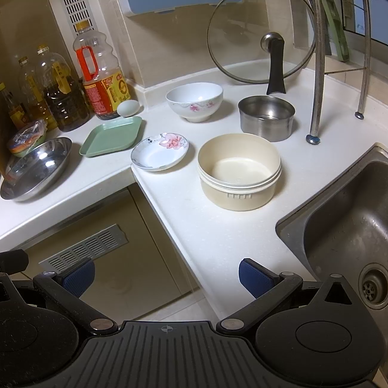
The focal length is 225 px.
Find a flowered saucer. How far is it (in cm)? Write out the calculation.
Pixel: (159, 151)
Edges: (130, 159), (188, 145)
Apparent size = √((188 - 130)² + (159 - 145)²) = 60 px
Physical size ≈ 10.6 cm
Depth = focal length · physical size / apparent size = 225 · 10.6 / 60 = 39.8 cm
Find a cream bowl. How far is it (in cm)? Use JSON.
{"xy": [238, 170], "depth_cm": 33.6}
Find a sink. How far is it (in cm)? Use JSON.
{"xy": [358, 221], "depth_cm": 27.9}
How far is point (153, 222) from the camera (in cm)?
56.0
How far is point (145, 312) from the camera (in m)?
0.923
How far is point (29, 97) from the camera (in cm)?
58.3
